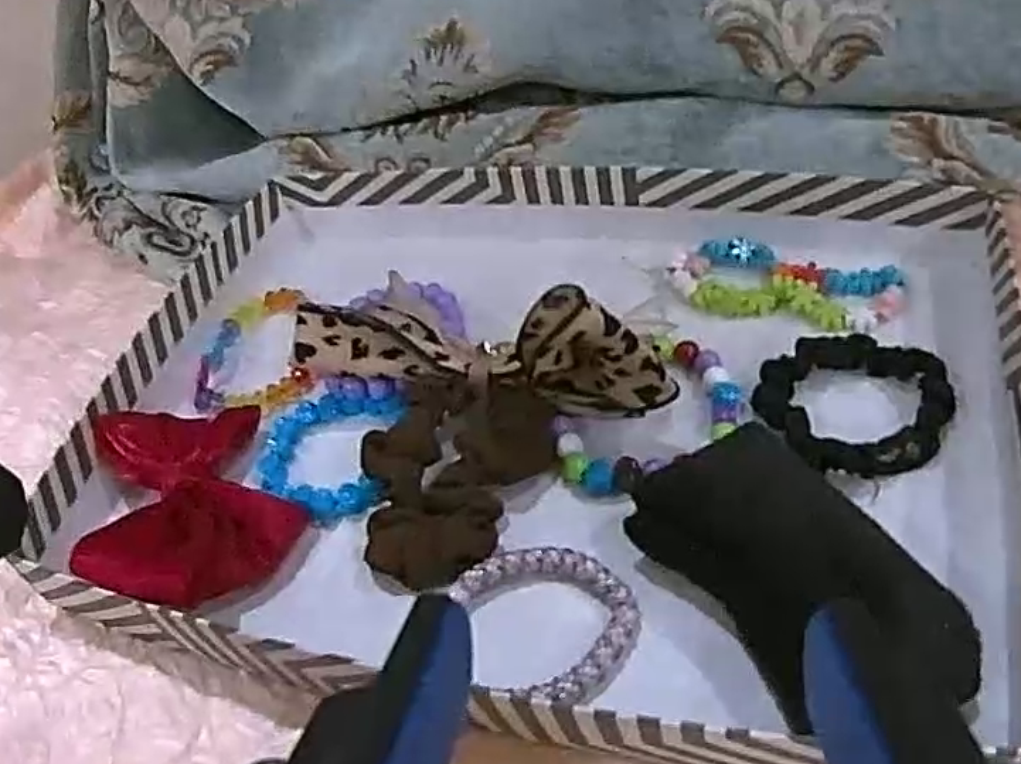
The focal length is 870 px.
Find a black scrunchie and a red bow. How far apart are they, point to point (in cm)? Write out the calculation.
Black scrunchie: at (908, 447), depth ≈ 26.4 cm
Red bow: at (208, 538), depth ≈ 25.2 cm
Offset across the image ≈ 22.5 cm
Depth offset = 26.4 − 25.2 = 1.2 cm
Total distance = √(offset across the image² + depth offset²) = √(22.5² + 1.2²) = 22.5 cm
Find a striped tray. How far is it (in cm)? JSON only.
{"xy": [923, 218], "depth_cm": 32.8}
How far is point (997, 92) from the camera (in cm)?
34.7
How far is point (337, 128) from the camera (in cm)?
42.5
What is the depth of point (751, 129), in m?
0.377
